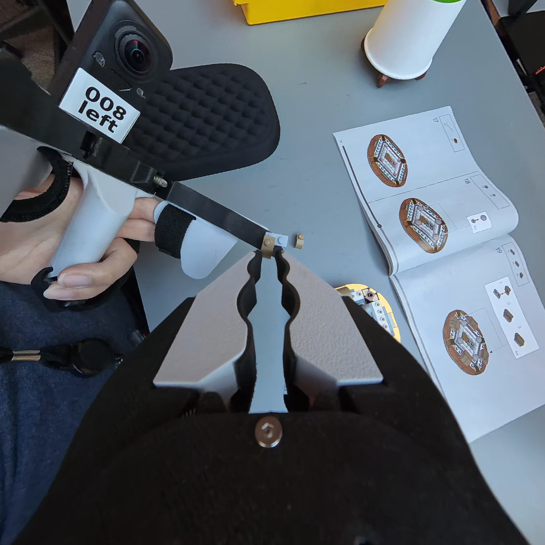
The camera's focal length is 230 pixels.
Point (448, 216) appears at a camera distance of 27cm.
The camera is separated from point (188, 265) by 17cm.
In this image, the depth of point (398, 71) is roughly 29cm.
Measured from the camera, point (142, 73) is 16cm away.
